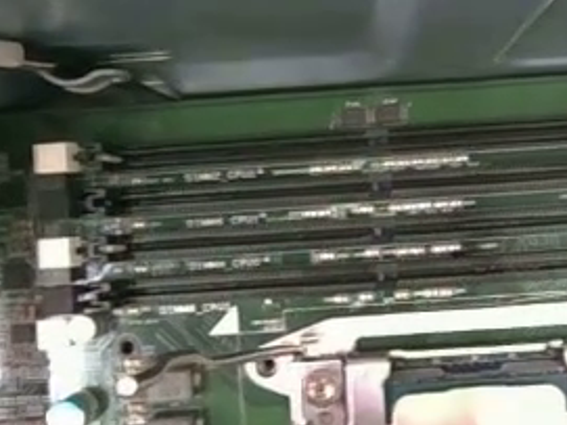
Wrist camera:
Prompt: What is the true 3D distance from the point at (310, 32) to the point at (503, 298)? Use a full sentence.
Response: The point at (310, 32) and the point at (503, 298) are 7.8 cm apart.

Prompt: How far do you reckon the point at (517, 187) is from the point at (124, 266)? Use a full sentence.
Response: The 3D distance between the point at (517, 187) and the point at (124, 266) comes to 9.2 cm.

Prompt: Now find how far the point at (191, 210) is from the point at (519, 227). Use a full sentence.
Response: The straight-line distance between the point at (519, 227) and the point at (191, 210) is 7.6 cm.

